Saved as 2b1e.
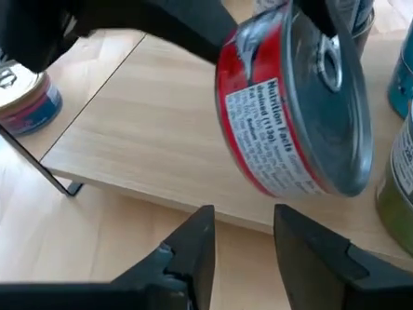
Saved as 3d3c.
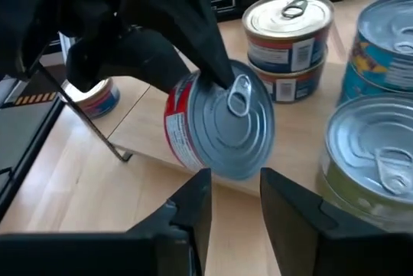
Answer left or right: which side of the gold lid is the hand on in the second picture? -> left
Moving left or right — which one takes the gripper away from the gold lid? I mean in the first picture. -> right
